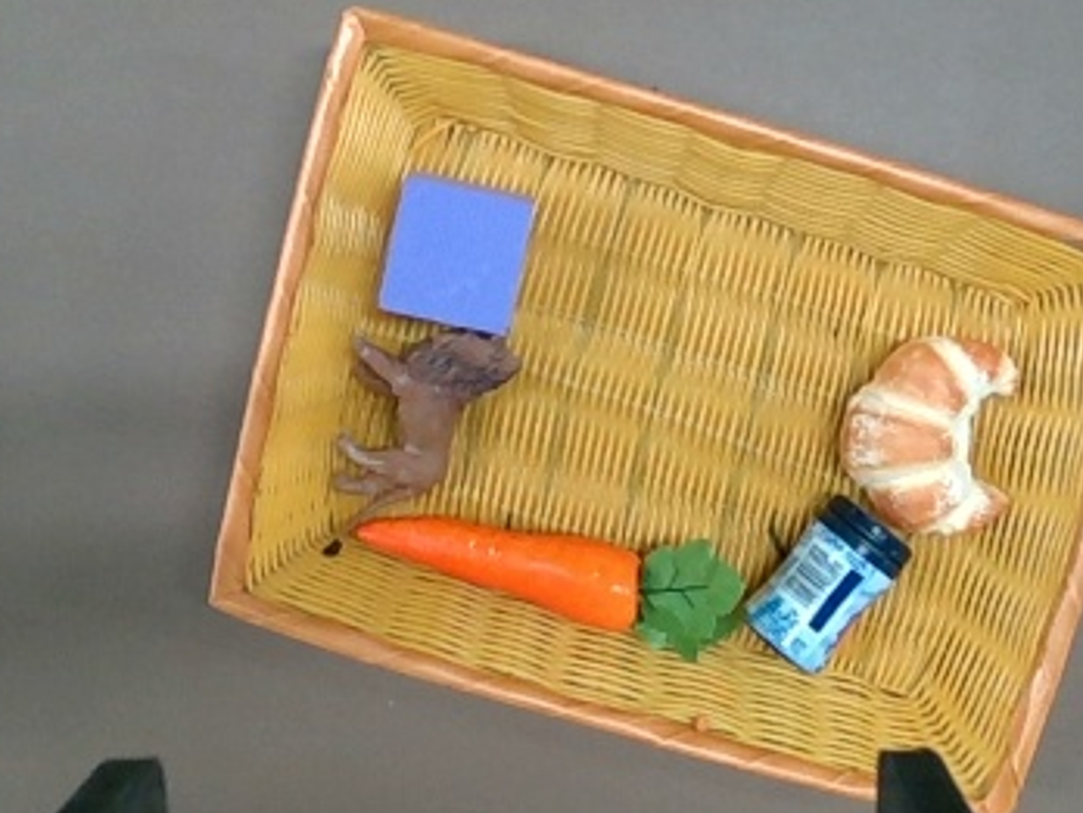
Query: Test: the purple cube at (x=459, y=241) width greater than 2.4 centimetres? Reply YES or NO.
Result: YES
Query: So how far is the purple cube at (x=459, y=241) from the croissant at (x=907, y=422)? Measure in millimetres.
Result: about 222 millimetres
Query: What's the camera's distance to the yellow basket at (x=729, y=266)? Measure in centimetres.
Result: about 59.4 centimetres
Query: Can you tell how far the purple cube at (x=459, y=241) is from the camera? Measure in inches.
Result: about 20.9 inches
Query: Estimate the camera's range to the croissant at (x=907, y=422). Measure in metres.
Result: about 0.561 metres
